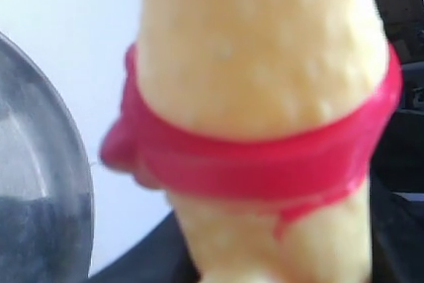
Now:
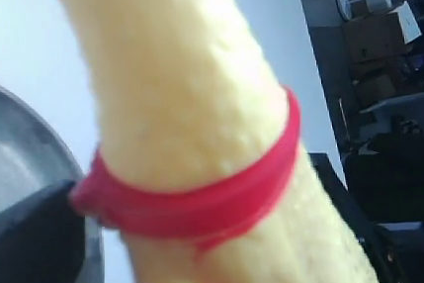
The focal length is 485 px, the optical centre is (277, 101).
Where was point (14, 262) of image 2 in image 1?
on the gripper
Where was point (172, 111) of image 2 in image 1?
moved
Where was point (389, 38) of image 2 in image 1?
[409, 2]
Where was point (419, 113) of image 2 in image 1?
out of view
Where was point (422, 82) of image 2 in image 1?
out of view
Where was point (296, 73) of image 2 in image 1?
hidden
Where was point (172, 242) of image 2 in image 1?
moved
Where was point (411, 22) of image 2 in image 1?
out of view
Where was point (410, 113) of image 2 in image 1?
out of view
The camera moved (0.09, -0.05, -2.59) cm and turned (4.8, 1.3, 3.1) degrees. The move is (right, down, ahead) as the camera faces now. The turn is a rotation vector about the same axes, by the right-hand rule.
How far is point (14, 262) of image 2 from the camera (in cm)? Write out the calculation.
Same point in image 1: it moves with the camera, so can't triangulate
Depth by eye: about 9.2 cm
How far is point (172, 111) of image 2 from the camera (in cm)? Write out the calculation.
Same point in image 1: it moved, so can't triangulate
Depth by eye: about 8.8 cm
